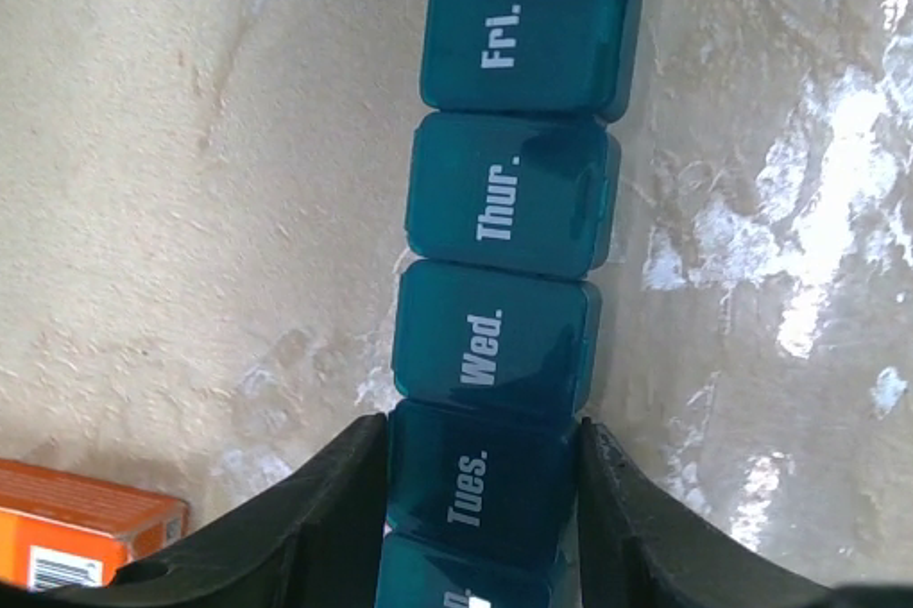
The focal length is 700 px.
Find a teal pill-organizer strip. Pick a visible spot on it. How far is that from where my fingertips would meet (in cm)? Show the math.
Where the fingertips would meet: at (483, 437), depth ≈ 14.8 cm
Teal pill-organizer strip: at (512, 195), depth ≈ 13.0 cm
Forward = object depth − fingertip depth = 13.0 − 14.8 = -1.8 cm
Right of the fingertips ≈ 0.7 cm
Down from the fingertips ≈ -4.8 cm
Distance = √(forward² + right² + down²) = √((-1.8)² + 0.7² + (-4.8)²) = 5.2 cm
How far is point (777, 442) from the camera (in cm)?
15.4
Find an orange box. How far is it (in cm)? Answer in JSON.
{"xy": [42, 530], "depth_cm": 15.7}
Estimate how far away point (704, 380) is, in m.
0.155
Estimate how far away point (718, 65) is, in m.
0.147
